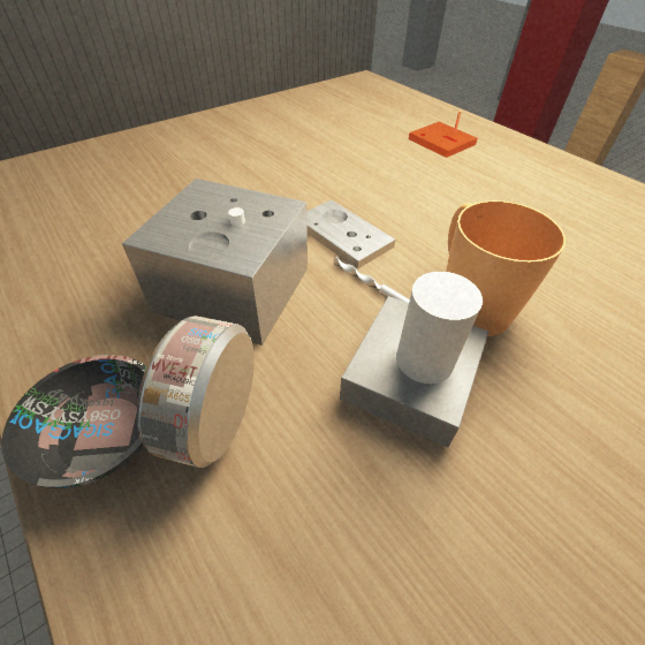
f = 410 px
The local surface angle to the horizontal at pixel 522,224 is 88°.
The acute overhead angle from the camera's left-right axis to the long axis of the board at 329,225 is 49°.
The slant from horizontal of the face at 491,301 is 85°.
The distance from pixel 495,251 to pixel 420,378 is 15 cm.
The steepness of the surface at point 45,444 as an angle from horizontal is 49°.
